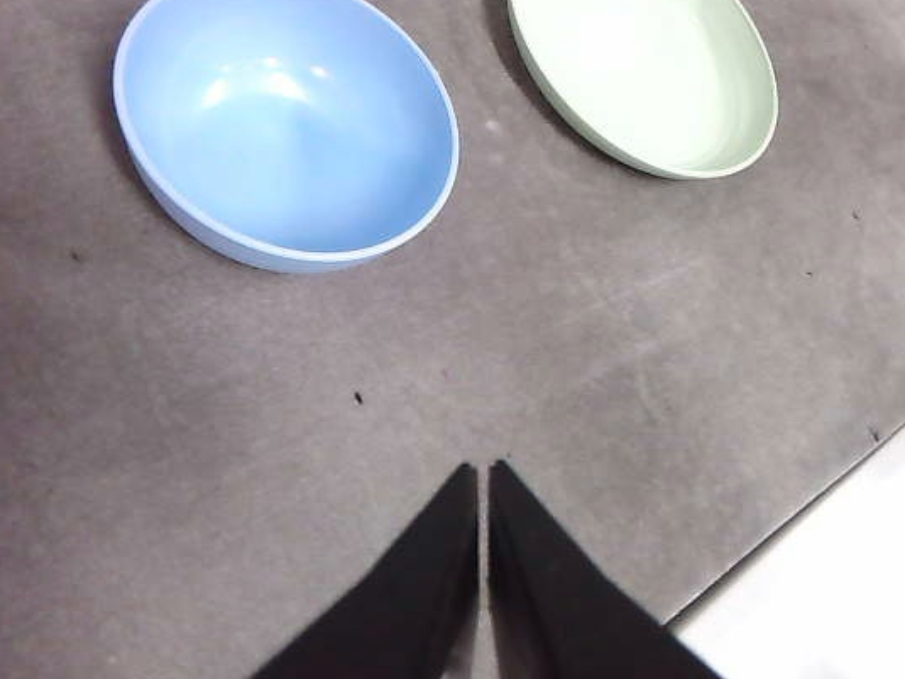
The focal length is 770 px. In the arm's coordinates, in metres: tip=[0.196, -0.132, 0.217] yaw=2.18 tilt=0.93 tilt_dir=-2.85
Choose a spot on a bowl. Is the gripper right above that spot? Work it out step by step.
Bowl: pixel (286, 112)
Where the gripper would land: (278, 624)
Error right in the image ≈ -0.028 m
Error up in the image ≈ 0.216 m
Image right, in the arm's axes = (cos(yaw), sin(yaw)) = (cos(2.18), sin(2.18)) = (-0.572, 0.820)
Image up, in the arm's axes = (-sin(yaw), cos(yaw)) = (-0.820, -0.572)
Move = error right × image right + error up × image up = -0.028 × (-0.572, 0.820) + 0.216 × (-0.820, -0.572) = (-0.161, -0.147) m
Target = tip + move = (0.196, -0.132) + (-0.161, -0.147) = (0.035, -0.279) m
Distance to move = √((-0.161)² + (-0.147)²) = 0.218 m
Lined up (within 0.02 m)? 0.218 ≥ 0.02, so no
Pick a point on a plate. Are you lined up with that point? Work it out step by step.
Plate: pixel (641, 36)
Where the gripper would land: (278, 624)
Error right in the image ≈ 0.187 m
Error up in the image ≈ 0.364 m
Image right, in the arm's axes = (cos(yaw), sin(yaw)) = (cos(2.18), sin(2.18)) = (-0.572, 0.820)
Image up, in the arm's axes = (-sin(yaw), cos(yaw)) = (-0.820, -0.572)
Move = error right × image right + error up × image up = 0.187 × (-0.572, 0.820) + 0.364 × (-0.820, -0.572) = (-0.405, -0.055) m
Target = tip + move = (0.196, -0.132) + (-0.405, -0.055) = (-0.209, -0.187) m
Distance to move = √((-0.405)² + (-0.055)²) = 0.409 m
Lined up (within 0.02 m)? 0.409 ≥ 0.02, so no
